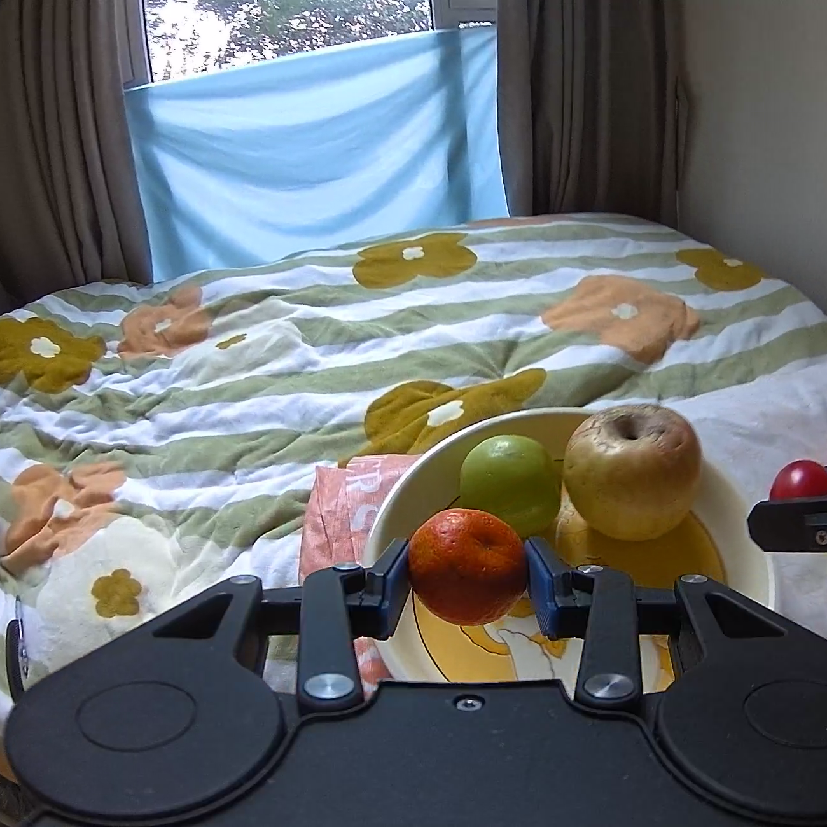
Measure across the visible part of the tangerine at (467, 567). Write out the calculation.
Real size: about 3.4 cm
Endpoints: (467, 509), (467, 626)
Size in the image = 626 - 509 = 117 px
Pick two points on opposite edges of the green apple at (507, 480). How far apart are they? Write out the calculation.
Real size: about 5.1 cm
Endpoints: (464, 461), (559, 503)
Size in the image = sqrt((559 - 464)^2 + (503 - 461)^2) = 104 px
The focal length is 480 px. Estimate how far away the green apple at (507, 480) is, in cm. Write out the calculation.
Distance = focal length * real size / size in the image = 480 * 5.1 / 104 = 23.5 cm
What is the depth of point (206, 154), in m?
1.022
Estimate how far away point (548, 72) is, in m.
1.023
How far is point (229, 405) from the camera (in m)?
0.665
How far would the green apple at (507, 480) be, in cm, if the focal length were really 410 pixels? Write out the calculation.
Distance = focal length * real size / size in the image = 410 * 5.1 / 104 = 20.1 cm
